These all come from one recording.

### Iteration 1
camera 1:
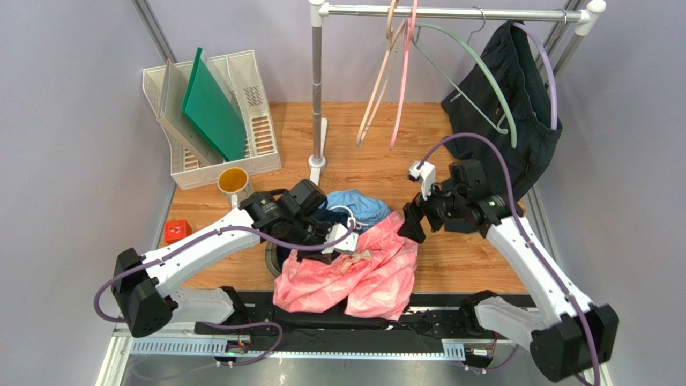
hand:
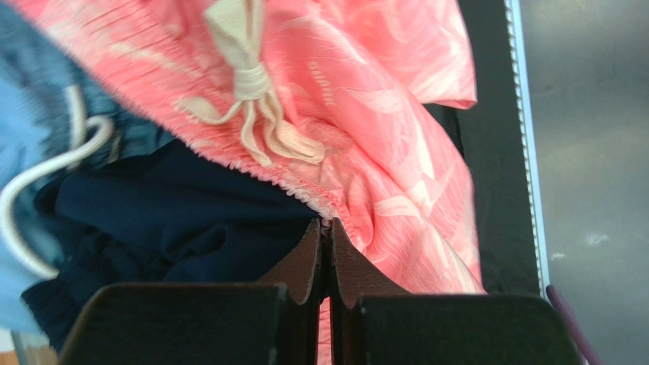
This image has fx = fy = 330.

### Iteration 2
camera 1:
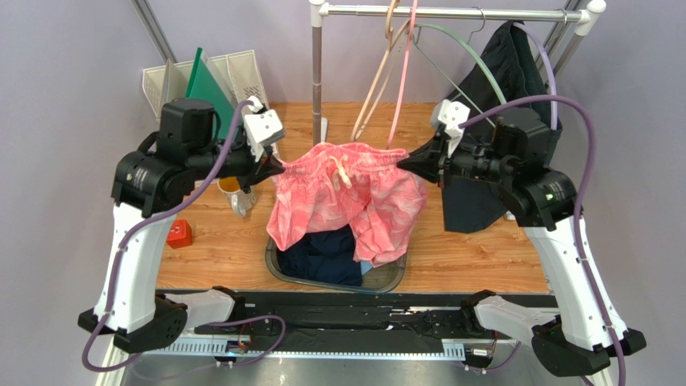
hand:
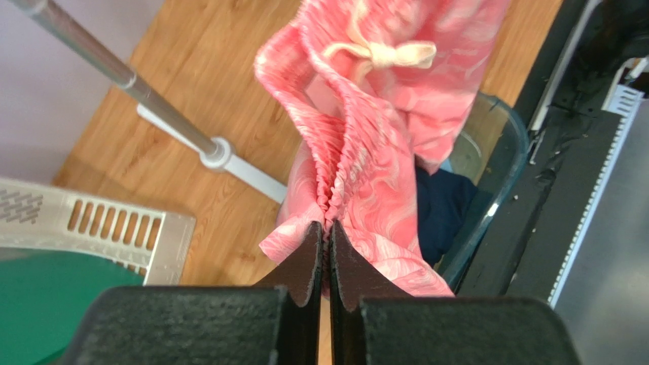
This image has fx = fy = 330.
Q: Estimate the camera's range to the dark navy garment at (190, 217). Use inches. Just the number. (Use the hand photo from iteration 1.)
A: 5.8
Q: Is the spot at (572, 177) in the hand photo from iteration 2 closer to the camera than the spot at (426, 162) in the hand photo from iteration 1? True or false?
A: False.
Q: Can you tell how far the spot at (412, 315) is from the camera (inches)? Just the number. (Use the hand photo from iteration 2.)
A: 1.3
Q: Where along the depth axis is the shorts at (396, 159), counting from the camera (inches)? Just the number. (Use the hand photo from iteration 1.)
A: 6.4
